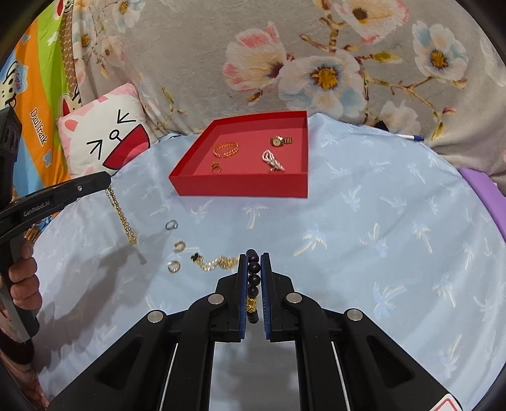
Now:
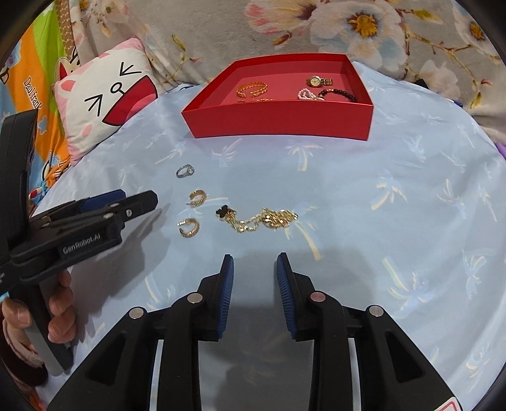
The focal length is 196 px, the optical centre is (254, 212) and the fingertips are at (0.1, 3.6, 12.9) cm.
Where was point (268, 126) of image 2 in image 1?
[232, 191]
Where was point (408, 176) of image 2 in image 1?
[334, 226]
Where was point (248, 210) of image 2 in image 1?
[211, 256]
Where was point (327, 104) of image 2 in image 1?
[273, 176]
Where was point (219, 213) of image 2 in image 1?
[193, 258]
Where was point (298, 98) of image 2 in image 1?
[261, 160]
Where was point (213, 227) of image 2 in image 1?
[189, 267]
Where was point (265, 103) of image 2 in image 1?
[229, 175]
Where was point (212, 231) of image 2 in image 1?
[188, 270]
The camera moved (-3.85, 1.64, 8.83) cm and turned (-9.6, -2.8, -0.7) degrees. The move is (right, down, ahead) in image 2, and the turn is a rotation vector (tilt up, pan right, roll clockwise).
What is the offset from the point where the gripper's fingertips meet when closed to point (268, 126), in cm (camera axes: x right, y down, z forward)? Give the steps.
Match in image 1: (232, 191)
Lens distortion: too large to triangulate
Depth ≈ 22.2 cm
Right of the camera ≈ 1.8 cm
Down from the camera ≈ -10.5 cm
From the fingertips = (right, down, depth) − fingertips = (1.8, -10.5, 22.2) − (0.1, 3.6, 12.9) = (1.7, -14.1, 9.3) cm
Between the fingers? no
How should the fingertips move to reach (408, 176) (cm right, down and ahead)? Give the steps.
Match in image 1: (334, 226)
Lens distortion: too large to triangulate
Depth ≈ 15.4 cm
Right of the camera ≈ 15.9 cm
Down from the camera ≈ -3.8 cm
From the fingertips = (right, down, depth) − fingertips = (15.9, -3.8, 15.4) − (0.1, 3.6, 12.9) = (15.8, -7.4, 2.5) cm
Between the fingers? no
